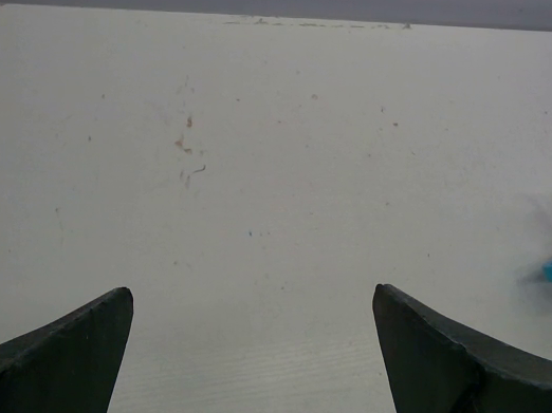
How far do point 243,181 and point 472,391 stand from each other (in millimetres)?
375

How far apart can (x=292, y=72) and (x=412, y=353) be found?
1.595ft

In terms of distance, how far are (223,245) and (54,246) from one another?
0.151 m

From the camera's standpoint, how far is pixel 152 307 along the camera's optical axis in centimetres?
35.2

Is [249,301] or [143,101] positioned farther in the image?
[143,101]

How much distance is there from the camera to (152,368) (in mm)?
327

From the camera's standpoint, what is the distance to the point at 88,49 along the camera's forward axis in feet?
1.657

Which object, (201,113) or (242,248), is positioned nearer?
(242,248)

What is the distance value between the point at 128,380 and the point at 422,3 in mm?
678

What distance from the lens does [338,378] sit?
1.137ft

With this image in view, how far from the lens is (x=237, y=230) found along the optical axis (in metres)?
0.406

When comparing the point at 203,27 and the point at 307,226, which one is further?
the point at 203,27

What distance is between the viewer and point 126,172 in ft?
1.379

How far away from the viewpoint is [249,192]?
0.432m

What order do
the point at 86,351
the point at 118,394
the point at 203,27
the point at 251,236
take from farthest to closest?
1. the point at 203,27
2. the point at 251,236
3. the point at 118,394
4. the point at 86,351

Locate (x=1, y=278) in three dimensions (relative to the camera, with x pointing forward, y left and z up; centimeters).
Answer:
(34.4, 23.3, -6.1)

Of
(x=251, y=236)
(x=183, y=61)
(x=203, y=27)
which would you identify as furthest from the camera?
(x=203, y=27)

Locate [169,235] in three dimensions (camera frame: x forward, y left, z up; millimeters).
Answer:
(392, 101, -27)

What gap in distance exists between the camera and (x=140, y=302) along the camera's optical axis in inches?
13.90

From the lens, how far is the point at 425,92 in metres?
0.568

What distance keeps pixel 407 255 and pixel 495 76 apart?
36.2 cm

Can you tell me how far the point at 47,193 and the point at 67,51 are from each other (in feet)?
0.675

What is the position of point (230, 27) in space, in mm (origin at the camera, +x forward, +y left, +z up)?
(571, 63, 244)
